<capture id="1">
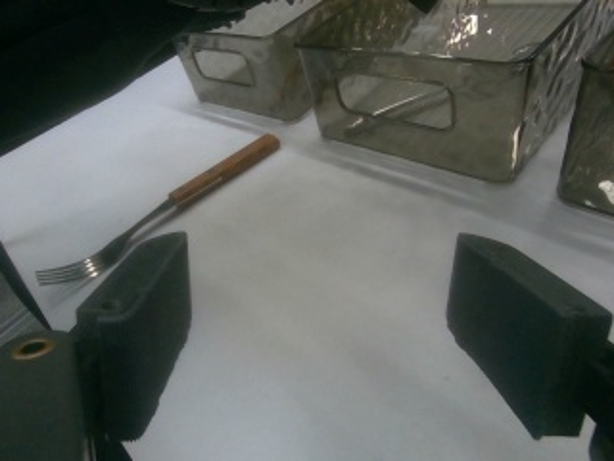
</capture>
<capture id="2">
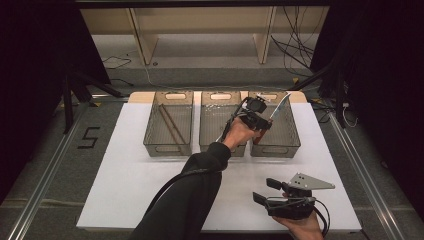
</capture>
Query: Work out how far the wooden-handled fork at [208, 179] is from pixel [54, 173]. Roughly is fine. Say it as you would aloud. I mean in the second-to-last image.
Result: Twenty centimetres.
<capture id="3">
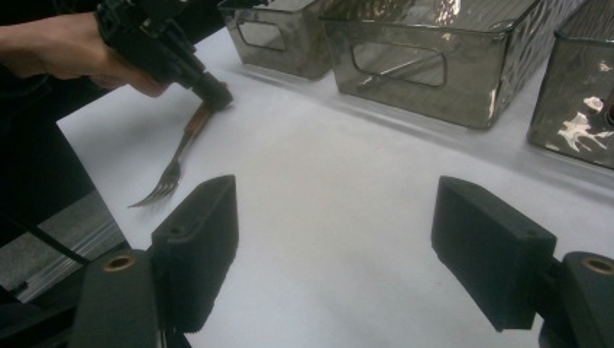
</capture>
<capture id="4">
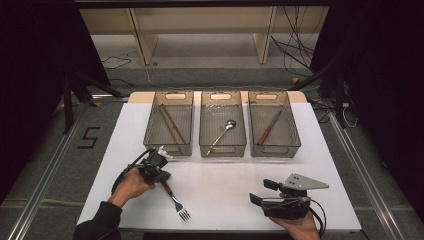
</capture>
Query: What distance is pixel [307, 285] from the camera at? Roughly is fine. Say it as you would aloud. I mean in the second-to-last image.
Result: Nineteen centimetres.
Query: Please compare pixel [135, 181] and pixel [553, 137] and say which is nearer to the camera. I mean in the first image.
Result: Pixel [553, 137].
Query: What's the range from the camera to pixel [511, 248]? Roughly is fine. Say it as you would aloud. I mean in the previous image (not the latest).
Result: Seven centimetres.
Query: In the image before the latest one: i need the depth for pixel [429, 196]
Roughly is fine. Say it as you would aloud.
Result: Twenty-one centimetres.
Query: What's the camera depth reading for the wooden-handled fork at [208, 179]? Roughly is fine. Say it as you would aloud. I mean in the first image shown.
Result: Thirty-one centimetres.
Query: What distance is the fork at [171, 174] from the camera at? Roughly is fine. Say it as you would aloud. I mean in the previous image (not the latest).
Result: Twenty-nine centimetres.
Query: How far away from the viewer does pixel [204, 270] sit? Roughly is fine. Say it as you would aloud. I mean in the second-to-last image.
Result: Seven centimetres.
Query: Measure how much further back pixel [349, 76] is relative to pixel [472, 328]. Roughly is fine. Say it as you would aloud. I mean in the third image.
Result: Fourteen centimetres.
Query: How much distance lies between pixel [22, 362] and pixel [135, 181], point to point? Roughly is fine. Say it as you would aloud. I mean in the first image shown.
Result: Thirty-two centimetres.
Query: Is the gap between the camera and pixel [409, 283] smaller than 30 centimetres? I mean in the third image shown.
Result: Yes.
